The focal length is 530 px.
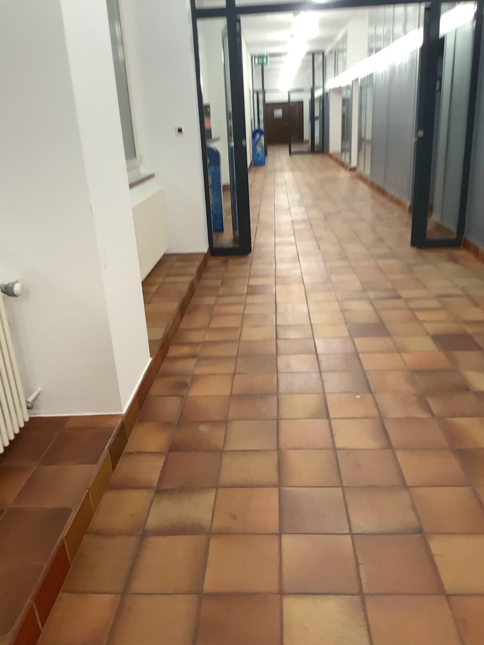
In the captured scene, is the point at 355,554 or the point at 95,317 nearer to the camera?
the point at 355,554

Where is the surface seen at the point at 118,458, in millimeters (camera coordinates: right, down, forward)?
(-534, 625, 2326)

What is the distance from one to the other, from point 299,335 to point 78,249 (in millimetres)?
1697

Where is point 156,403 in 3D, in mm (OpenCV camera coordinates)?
(-439, 455, 2768)

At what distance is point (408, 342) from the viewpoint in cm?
327

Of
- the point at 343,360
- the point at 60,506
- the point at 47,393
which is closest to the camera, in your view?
the point at 60,506

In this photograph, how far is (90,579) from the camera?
1.71 meters

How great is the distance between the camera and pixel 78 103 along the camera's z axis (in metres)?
2.12

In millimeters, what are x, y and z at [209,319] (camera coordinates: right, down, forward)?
(-227, 33, 3824)

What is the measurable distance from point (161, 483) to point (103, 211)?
1156 mm

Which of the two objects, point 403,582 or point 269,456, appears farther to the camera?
point 269,456

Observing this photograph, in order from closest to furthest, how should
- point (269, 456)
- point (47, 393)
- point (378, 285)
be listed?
point (269, 456)
point (47, 393)
point (378, 285)

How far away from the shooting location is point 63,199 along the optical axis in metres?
2.16

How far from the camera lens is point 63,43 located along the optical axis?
197 centimetres

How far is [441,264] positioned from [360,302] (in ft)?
4.20

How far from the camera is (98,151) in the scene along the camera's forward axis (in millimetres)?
2234

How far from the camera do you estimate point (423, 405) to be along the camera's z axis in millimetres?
2568

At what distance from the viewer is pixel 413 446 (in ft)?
7.46

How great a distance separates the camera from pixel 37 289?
7.54ft

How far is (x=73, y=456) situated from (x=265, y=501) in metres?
0.79

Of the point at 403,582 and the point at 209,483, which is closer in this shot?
the point at 403,582

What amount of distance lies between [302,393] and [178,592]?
1.31m

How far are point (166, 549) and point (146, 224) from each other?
310 cm
